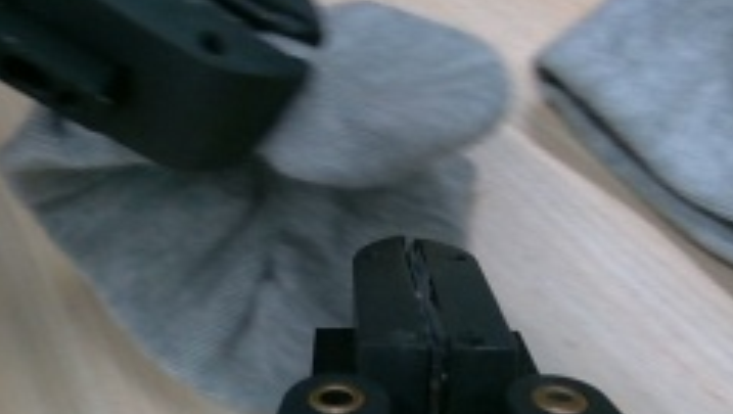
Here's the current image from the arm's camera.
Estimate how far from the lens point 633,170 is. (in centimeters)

Looks like 13.6 cm.

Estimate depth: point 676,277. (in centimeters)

Its depth is about 12.7 cm.

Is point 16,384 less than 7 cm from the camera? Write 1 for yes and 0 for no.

0

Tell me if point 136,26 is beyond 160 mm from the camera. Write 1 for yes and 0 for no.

0

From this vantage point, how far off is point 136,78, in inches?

I'd estimate 2.9 in.

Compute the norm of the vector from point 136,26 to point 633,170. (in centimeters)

Just about 10.3 cm.

